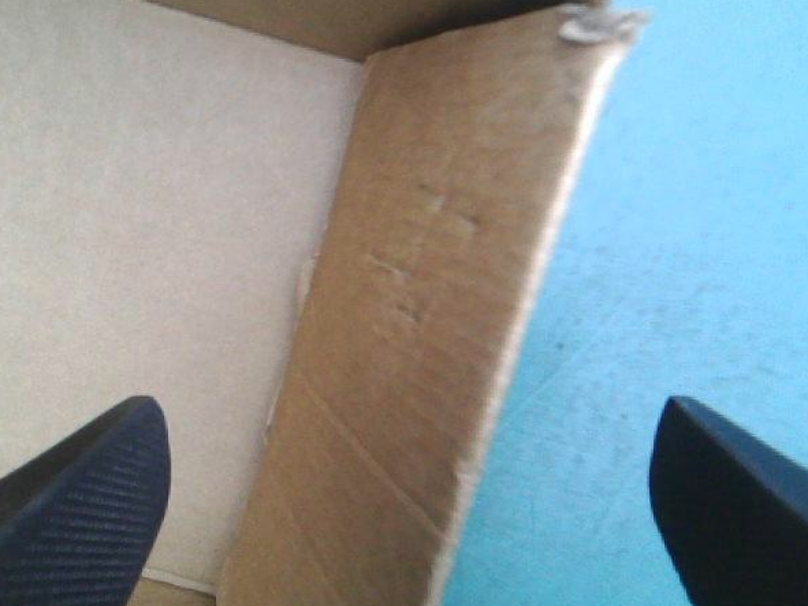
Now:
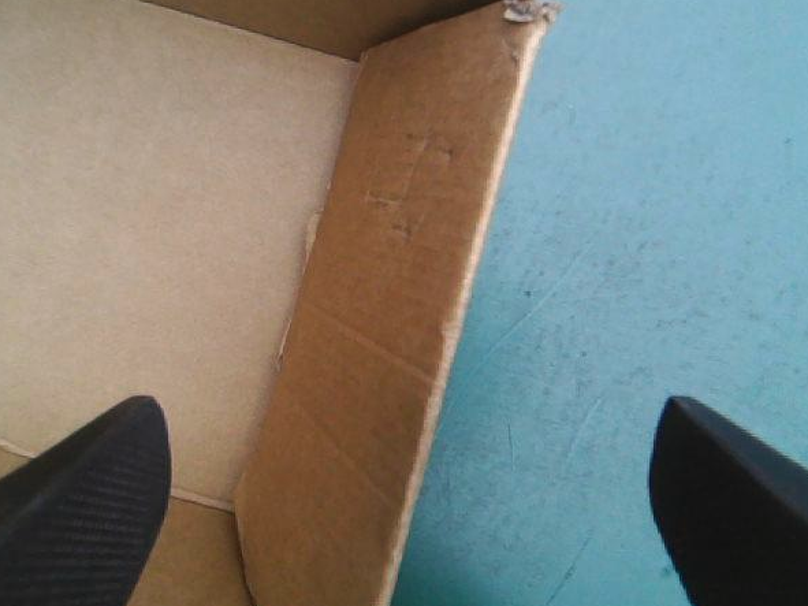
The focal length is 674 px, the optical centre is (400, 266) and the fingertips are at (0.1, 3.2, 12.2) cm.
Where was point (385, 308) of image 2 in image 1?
[385, 413]
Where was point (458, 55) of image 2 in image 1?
[491, 82]
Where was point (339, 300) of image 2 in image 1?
[332, 382]
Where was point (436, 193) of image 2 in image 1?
[454, 276]
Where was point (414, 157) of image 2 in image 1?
[427, 218]
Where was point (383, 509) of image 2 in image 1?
out of view
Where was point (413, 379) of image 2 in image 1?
[417, 525]
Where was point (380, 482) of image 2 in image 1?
out of view
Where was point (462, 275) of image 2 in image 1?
[486, 400]
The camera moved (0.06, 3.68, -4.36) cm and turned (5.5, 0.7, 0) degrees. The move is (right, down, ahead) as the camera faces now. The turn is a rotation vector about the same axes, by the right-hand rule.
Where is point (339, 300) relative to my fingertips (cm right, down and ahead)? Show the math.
Match in image 1: (332, 382)
Lens distortion: small
Corrected for the turn = (332, 382) rotated by (-5.5, -0.7, 0) degrees = (322, 450)
Disparity in y = 450 - 300 = 150 px
Pixels from centre = 450 - 266 = 184 px
Depth = (focal length · move down - pixels from centre · move ahead) / disparity = (674 · 3.68 - 184 · (-4.36)) / 150 = (2480.32 - (-802.24)) / 150 = 3282.56 / 150 = 21.9 cm
Right of the camera = (x - centre x) · depth / focal length = (339 - 400) · 21.9 / 674 = -2.0 cm
Down from the camera = (y - centre y) · depth / focal length = (300 - 266) · 21.9 / 674 = 1.1 cm
From the fingertips = (right, down, depth) - fingertips = (-2.0, 1.1, 21.9) - (0.1, 3.2, 12.2) = (-2.1, -2.1, 9.7) cm
Between the fingers? no
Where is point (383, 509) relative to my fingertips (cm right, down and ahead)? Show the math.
Match in image 1: out of view, so can't triangulate
Depth by eye ≈ 15.3 cm
Right of the camera = (x - centre x) · depth / focal length = (383 - 400) · 15.3 / 674 = -0.4 cm
Down from the camera = (y - centre y) · depth / focal length = (509 - 266) · 15.3 / 674 = 5.5 cm
From the fingertips = (right, down, depth) - fingertips = (-0.4, 5.5, 15.3) - (0.1, 3.2, 12.2) = (-0.5, 2.3, 3.1) cm
Between the fingers? no
